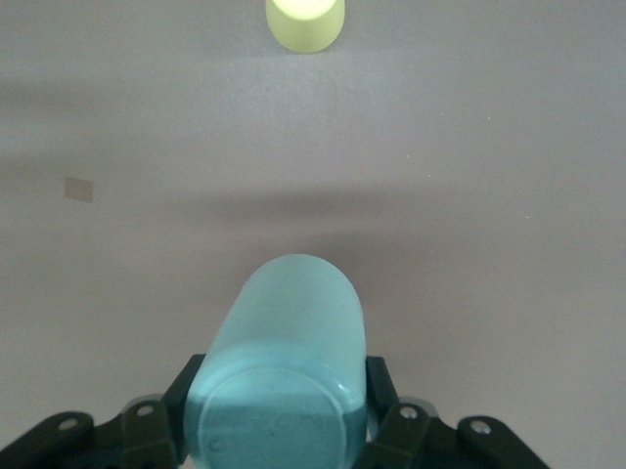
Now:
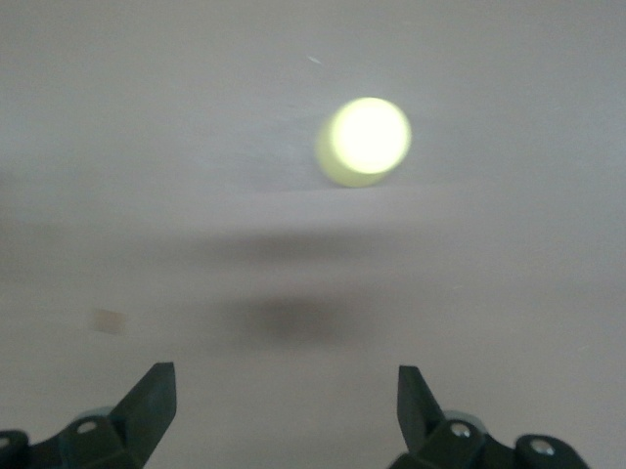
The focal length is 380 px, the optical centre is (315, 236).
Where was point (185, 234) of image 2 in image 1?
[144, 104]
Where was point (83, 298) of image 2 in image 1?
[55, 167]
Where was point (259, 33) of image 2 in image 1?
out of view
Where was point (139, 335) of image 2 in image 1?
[110, 202]
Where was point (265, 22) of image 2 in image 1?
out of view
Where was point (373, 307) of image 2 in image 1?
[325, 174]
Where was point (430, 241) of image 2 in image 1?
[380, 108]
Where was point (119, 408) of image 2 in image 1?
on the gripper
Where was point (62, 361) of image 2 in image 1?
[43, 227]
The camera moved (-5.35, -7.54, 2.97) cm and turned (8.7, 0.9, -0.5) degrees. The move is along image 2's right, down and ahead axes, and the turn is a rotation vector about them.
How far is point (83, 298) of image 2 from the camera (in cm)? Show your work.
Same point in image 1: (55, 167)
Lens distortion: small
With the camera's turn undone = (55, 167) rotated by (-8.7, -0.9, 0.5) degrees = (51, 223)
Shift in y = 223 − 298 = -75 px
Pixels from centre = 223 − 236 = -13 px
Depth = (focal length × move down − pixels from centre × move ahead) / shift = (380 × (-7.54) − (-13) × 2.97) / (-75) = (-2865.2 − (-38.61)) / (-75) = -2826.59 / (-75) = 37.7 cm
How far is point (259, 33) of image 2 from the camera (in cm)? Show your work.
Same point in image 1: out of view, so can't triangulate
Depth by eye ≈ 34.5 cm
